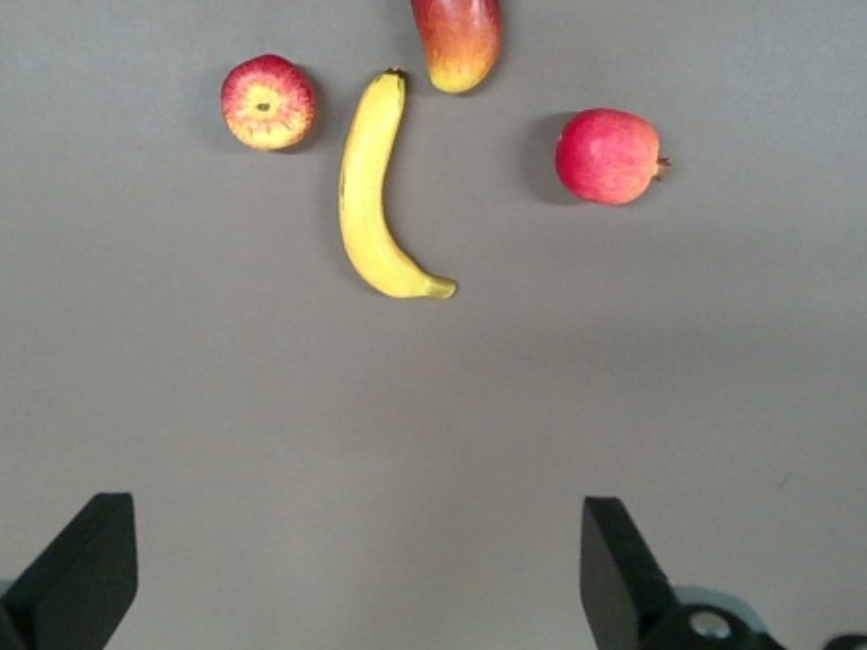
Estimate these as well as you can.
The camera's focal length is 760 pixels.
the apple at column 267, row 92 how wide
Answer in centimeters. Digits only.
7.1

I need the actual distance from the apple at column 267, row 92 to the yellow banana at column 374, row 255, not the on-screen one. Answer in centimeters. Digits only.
15.2

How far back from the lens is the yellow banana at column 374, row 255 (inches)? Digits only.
24.2

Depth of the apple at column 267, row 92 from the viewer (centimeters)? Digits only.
56.8

